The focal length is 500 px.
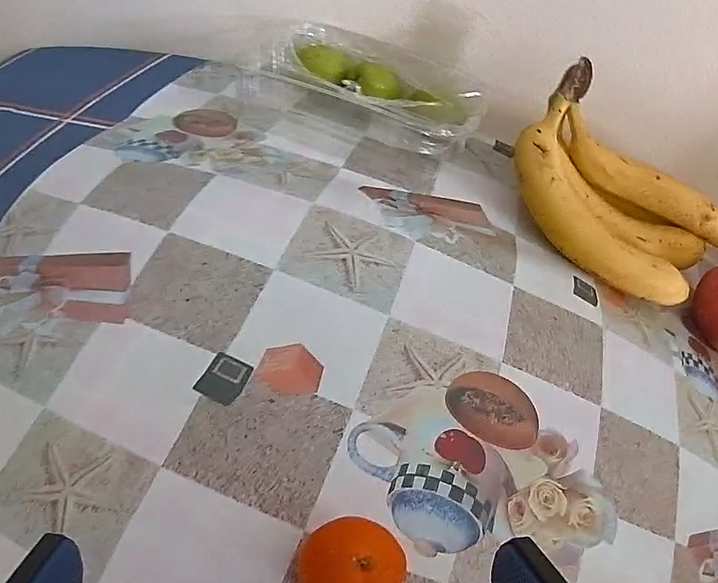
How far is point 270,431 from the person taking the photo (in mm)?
207

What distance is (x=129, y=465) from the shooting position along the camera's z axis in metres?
0.182

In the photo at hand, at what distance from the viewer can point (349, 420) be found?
218 millimetres

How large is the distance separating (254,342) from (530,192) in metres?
0.218

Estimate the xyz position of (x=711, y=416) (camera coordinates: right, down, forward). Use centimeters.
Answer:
(24.8, 6.9, 27.5)

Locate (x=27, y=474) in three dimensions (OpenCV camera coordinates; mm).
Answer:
(-141, 73, 167)

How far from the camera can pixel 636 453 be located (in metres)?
0.240

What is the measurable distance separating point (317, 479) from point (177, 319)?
0.346 ft

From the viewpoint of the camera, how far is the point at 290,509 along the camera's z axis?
0.186m

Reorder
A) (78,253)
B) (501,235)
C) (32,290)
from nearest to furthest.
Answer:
(32,290) < (78,253) < (501,235)

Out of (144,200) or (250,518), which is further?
(144,200)

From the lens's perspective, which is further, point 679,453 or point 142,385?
point 679,453

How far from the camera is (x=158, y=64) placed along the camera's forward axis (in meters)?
0.435

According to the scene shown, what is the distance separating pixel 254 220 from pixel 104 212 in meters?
0.091

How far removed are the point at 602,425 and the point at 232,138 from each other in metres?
0.311

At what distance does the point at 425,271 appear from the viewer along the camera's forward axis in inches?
11.41

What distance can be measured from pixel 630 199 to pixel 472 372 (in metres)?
0.221

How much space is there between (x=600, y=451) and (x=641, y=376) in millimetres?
72

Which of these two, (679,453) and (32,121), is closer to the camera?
(679,453)

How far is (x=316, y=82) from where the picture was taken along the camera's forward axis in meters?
0.325

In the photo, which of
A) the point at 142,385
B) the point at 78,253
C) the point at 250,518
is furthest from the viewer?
the point at 78,253

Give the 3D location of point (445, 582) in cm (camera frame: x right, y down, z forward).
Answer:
(4.0, 11.7, 17.9)

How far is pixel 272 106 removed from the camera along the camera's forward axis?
15.61 inches
